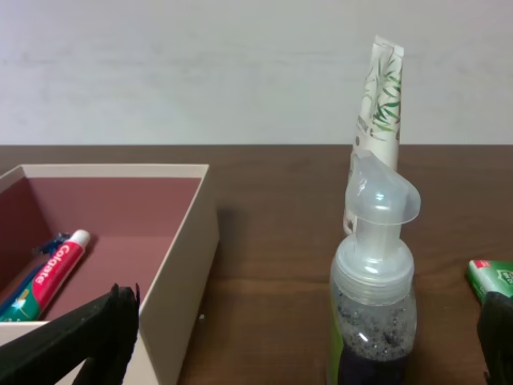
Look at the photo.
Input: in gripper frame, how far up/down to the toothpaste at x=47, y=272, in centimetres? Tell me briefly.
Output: Move the gripper 12.6 centimetres down.
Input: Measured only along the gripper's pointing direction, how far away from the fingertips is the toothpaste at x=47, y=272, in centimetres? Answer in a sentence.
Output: Moving straight along its axis, the tool tip reaches the level of the toothpaste at x=47, y=272 after 18.0 centimetres.
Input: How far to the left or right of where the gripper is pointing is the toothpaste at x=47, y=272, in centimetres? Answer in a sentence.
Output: The side offset from the fingertips to the toothpaste at x=47, y=272 works out to 23.7 centimetres to the left.
